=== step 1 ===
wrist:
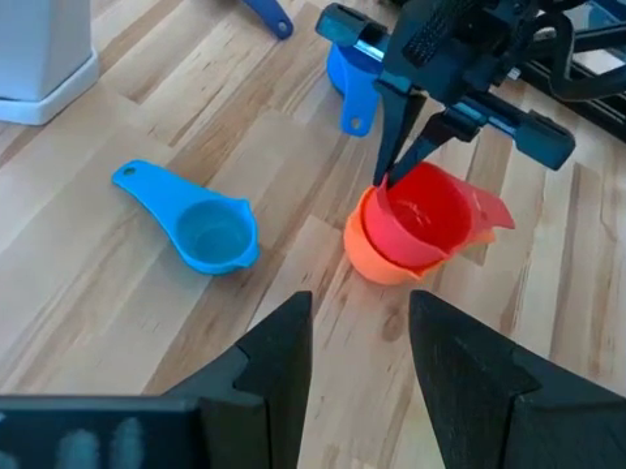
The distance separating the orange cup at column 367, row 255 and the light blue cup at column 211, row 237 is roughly 12.7 cm.
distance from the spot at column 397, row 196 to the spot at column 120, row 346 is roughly 23.8 cm
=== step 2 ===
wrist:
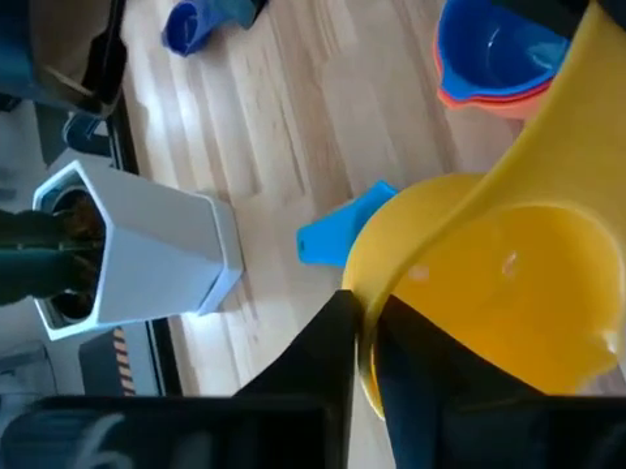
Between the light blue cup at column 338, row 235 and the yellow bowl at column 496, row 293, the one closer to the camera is the yellow bowl.
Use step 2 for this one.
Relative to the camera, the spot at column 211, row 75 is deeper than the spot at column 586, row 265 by 33.0 cm.
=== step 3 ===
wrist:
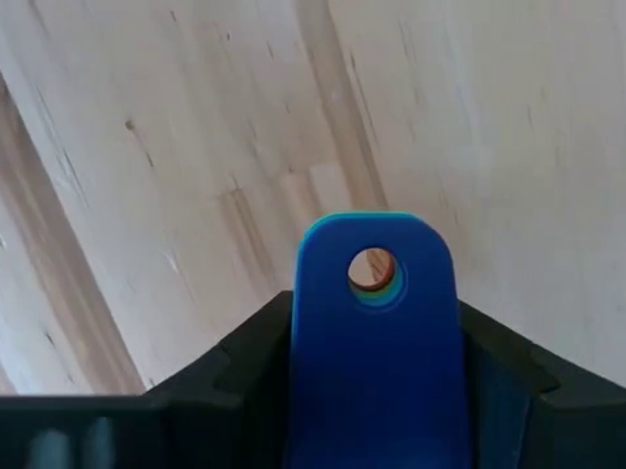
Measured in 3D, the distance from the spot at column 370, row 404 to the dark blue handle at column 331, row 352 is 1.2 cm.
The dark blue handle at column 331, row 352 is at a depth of 7.9 cm.
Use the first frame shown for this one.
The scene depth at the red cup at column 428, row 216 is 34.7 cm.
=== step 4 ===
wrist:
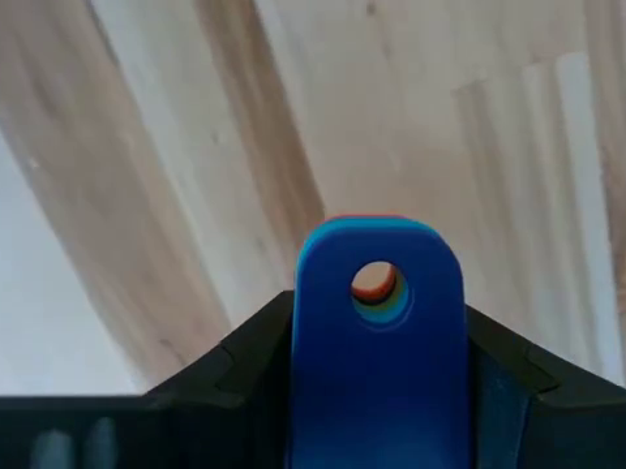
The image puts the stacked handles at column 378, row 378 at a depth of 7.9 cm.
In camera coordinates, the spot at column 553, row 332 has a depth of 14.8 cm.
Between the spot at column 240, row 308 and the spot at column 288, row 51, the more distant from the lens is the spot at column 240, row 308.
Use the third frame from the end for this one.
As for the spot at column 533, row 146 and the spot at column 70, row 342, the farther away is the spot at column 70, row 342.
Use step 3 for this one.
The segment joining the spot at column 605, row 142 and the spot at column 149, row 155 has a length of 14.2 cm.
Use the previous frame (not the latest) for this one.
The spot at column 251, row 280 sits 14.1 cm from the camera.
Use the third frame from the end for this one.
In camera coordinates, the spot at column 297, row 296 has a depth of 37.2 cm.
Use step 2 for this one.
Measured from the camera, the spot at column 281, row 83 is 38.5 cm away.
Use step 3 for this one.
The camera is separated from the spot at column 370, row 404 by 7.8 cm.
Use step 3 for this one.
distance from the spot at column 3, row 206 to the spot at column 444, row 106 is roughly 14.3 cm
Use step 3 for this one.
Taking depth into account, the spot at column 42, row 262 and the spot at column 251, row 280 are 6.9 cm apart.
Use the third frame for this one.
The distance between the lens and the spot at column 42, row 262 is 14.1 cm.
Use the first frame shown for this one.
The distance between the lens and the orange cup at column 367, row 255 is 33.3 cm.
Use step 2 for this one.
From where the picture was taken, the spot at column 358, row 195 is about 33.4 cm away.
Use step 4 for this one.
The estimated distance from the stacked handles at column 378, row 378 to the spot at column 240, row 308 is 8.0 cm.
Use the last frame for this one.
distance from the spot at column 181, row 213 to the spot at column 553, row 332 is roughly 13.7 cm
